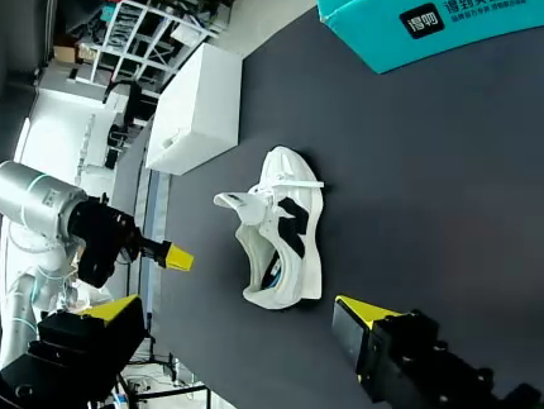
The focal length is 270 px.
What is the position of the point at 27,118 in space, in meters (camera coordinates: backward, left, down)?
(-2.993, 4.234, -1.554)

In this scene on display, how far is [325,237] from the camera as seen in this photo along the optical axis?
1.442 ft

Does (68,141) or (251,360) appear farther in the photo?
(68,141)

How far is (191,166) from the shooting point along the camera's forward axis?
2.792 feet

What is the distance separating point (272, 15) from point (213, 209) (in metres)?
2.296

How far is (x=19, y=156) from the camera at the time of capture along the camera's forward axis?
114.00 inches

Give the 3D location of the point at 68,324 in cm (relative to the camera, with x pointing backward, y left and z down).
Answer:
(-5.8, 6.2, 3.8)

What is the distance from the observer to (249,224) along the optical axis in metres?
0.386

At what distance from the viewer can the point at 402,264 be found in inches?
13.04

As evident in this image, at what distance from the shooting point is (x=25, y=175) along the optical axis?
0.280 m

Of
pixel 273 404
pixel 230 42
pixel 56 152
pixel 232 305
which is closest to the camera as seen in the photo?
pixel 273 404

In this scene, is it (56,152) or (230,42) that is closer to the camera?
(230,42)

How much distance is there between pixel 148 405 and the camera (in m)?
3.022

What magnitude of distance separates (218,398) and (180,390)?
14.93 inches

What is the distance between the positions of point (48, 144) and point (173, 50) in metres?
2.728

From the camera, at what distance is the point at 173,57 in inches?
147.93

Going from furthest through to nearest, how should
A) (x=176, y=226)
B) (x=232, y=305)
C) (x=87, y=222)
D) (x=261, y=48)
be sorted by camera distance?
(x=176, y=226)
(x=261, y=48)
(x=232, y=305)
(x=87, y=222)

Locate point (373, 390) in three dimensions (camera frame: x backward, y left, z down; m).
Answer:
(-0.067, -0.035, 0.060)

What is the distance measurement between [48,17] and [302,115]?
4.775 metres

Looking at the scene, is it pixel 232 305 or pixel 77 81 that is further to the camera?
pixel 77 81

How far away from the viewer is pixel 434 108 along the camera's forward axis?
31.7 centimetres

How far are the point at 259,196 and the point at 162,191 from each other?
811 mm

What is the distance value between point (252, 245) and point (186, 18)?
349.8 cm
